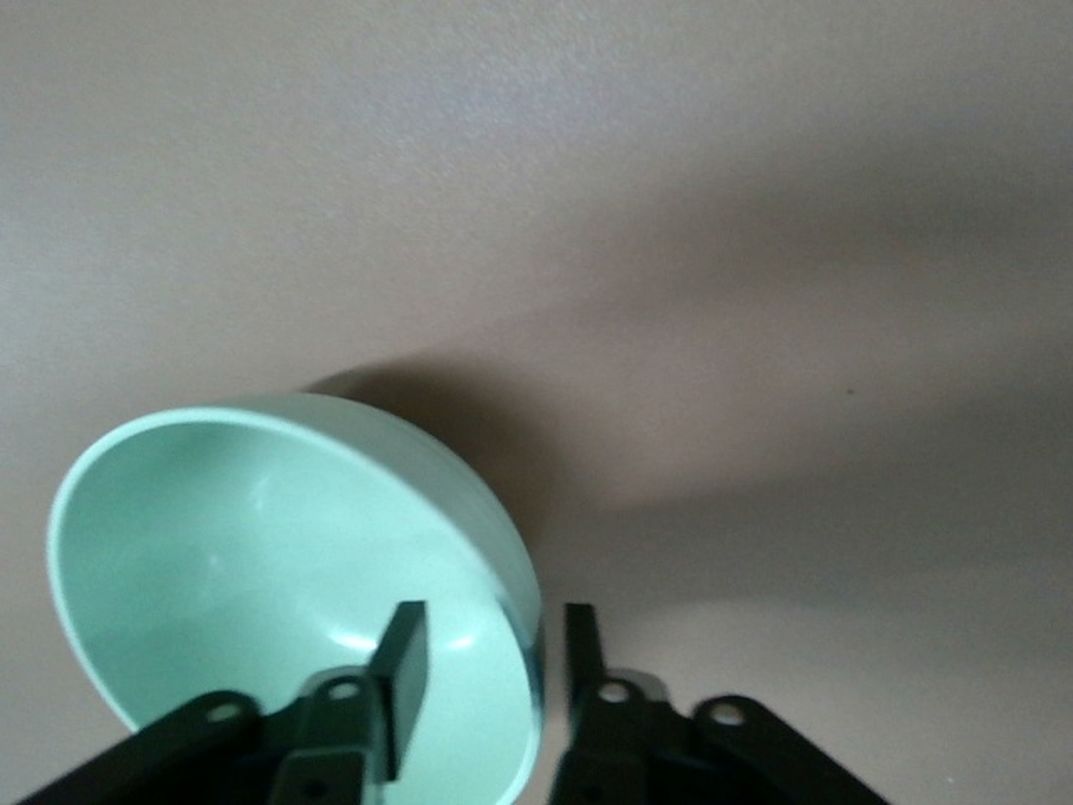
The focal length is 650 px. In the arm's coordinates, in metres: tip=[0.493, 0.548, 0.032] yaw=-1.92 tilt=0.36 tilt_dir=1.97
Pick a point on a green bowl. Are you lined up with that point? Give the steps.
Green bowl: at (240, 544)
Spot straight below the gripper: (535, 560)
Gap right in the picture: about -0.088 m
Gap up in the picture: about 0.005 m
Picture right, in the arm's axes = (cos(yaw), sin(yaw)) = (cos(-1.92), sin(-1.92)) = (-0.342, -0.940)
Picture up, in the arm's axes = (-sin(yaw), cos(yaw)) = (0.940, -0.342)
Move = gap right * picture right + gap up * picture up = -0.088 * (-0.342, -0.940) + 0.005 * (0.940, -0.342) = (0.035, 0.081) m
Goal = tip + move = (0.493, 0.548) + (0.035, 0.081) = (0.528, 0.629) m
Distance to move = sqrt(0.035^2 + 0.081^2) = 0.088 m
Lined up (within 0.02 m)? 0.088 >= 0.02, so no
